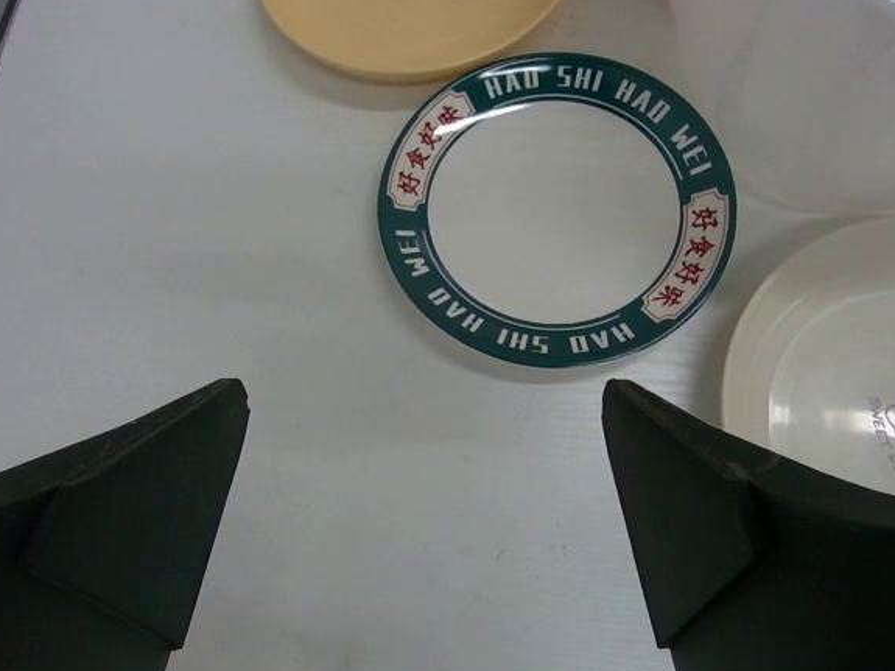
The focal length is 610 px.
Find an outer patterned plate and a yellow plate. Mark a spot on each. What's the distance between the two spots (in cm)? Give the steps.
Outer patterned plate: pixel (556, 193), depth ≈ 32.7 cm
Yellow plate: pixel (391, 13), depth ≈ 37.4 cm
Offset in the image plane ≈ 15.4 cm
Depth offset = 37.4 - 32.7 = 4.7 cm
Straight-line distance = √(offset in the image plane² + depth offset²) = √(15.4² + 4.7²) = 16.1 cm
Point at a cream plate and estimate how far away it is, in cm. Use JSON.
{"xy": [836, 372], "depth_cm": 28.4}
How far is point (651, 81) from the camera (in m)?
0.327
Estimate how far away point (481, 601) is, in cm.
27.0
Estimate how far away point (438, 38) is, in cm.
36.4
